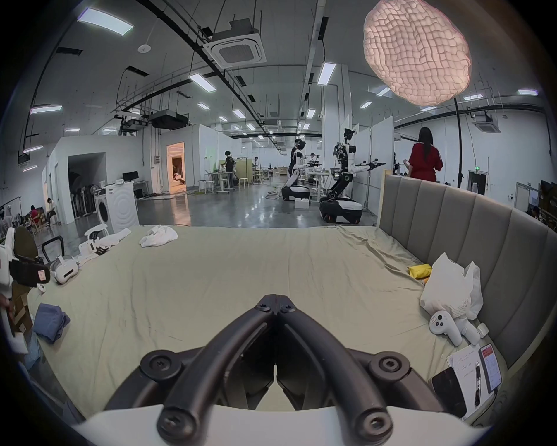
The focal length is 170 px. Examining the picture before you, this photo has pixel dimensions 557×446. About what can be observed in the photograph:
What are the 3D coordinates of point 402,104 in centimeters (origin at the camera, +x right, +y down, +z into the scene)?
(532.8, -508.8, 458.9)

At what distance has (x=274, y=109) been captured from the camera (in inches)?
245.11

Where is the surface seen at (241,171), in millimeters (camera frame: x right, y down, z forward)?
(-1496, -2068, 6367)

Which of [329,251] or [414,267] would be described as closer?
[414,267]

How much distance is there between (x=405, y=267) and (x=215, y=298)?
0.711 m

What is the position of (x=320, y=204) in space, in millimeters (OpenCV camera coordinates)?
(692, -309, 2672)

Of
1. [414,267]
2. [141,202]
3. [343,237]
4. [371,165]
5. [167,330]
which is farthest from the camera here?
[141,202]

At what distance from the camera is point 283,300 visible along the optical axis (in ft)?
0.308

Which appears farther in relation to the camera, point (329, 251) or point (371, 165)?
point (371, 165)

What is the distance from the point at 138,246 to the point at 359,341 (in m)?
1.087

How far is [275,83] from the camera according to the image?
4.984 meters

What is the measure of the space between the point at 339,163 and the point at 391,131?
1.023 meters

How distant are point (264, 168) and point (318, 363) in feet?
22.671

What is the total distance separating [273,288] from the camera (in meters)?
0.499

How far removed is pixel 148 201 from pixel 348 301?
674.3 centimetres

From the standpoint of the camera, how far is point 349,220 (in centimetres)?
247.0

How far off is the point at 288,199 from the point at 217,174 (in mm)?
3444

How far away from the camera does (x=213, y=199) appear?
15.223 feet

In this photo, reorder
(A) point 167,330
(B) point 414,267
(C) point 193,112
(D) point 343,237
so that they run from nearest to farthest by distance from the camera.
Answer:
(A) point 167,330 → (B) point 414,267 → (D) point 343,237 → (C) point 193,112

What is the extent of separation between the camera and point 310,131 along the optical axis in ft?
20.305

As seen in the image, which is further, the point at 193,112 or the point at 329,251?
the point at 193,112

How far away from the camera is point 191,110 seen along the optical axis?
5.412 meters

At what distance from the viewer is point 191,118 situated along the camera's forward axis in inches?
225.09
